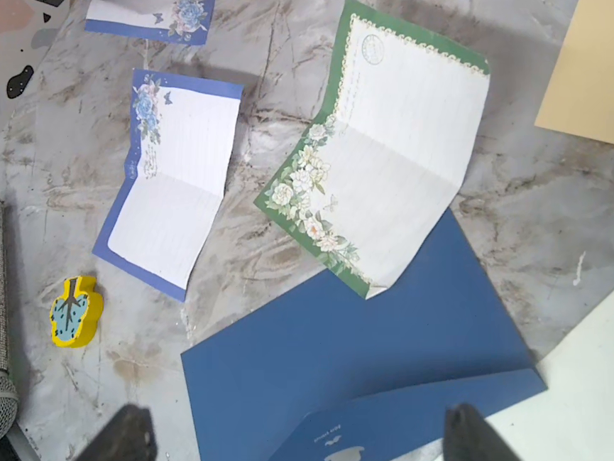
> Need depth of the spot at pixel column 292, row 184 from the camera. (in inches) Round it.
around 14 in
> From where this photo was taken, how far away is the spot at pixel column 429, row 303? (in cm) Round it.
around 30 cm
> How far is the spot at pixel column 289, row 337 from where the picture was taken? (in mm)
around 338 mm
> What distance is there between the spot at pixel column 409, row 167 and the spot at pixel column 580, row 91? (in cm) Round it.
around 11 cm
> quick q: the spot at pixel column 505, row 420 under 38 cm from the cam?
yes
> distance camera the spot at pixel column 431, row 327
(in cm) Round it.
around 29 cm
